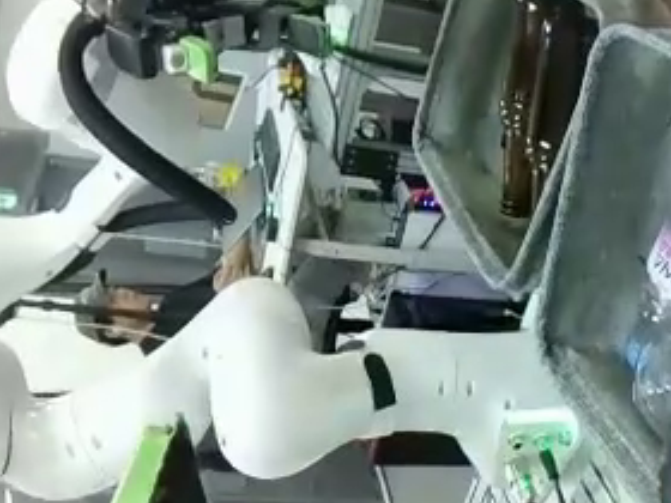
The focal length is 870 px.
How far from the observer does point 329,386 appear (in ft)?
2.748

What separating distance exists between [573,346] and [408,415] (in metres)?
0.386

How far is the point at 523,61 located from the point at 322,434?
1.333 ft

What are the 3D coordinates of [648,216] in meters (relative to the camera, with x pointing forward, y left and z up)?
(0.517, -0.194, 0.021)

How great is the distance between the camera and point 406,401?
0.885 meters

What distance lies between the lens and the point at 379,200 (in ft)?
8.295

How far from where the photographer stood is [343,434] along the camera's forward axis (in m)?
0.867

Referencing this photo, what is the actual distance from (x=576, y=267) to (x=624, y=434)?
11.1cm

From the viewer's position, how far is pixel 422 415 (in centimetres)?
90.1

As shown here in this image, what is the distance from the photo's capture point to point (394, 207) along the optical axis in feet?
8.395

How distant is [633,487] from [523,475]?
51.9cm

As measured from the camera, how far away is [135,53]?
0.589 m

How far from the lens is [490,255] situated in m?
0.658

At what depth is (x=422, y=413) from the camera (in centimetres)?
89.7

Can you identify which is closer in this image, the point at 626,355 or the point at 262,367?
the point at 626,355

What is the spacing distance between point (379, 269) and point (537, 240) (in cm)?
198.0

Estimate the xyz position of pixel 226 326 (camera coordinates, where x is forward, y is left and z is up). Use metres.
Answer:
(0.850, 0.107, -0.074)

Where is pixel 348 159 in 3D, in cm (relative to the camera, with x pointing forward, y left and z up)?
(239.0, -3.5, 25.4)

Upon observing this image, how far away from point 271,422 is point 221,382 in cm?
6.4
